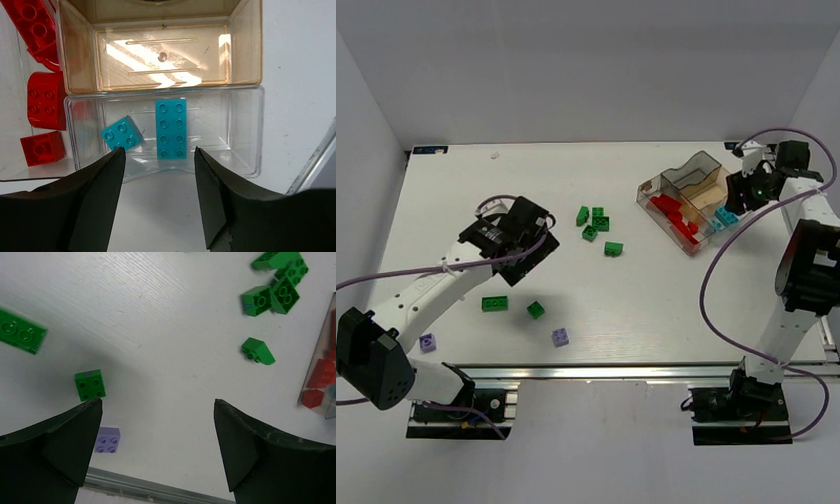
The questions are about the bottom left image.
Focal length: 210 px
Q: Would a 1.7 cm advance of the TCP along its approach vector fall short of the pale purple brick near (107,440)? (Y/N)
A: Y
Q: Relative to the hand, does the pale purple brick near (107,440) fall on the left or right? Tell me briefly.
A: My answer: left.
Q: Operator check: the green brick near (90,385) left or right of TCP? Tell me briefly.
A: Easy: left.
